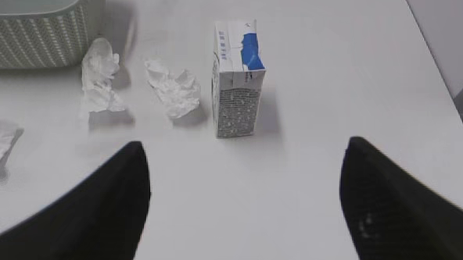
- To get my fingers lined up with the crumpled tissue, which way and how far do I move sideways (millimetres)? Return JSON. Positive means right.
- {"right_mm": -71}
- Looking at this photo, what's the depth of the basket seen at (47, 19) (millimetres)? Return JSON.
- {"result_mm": 355}
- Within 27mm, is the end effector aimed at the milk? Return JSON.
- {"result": false}
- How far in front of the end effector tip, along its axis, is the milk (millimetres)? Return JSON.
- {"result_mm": 197}
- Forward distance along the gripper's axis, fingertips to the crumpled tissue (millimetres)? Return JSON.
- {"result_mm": 260}
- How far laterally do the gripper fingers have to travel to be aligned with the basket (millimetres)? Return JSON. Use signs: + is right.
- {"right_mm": -180}
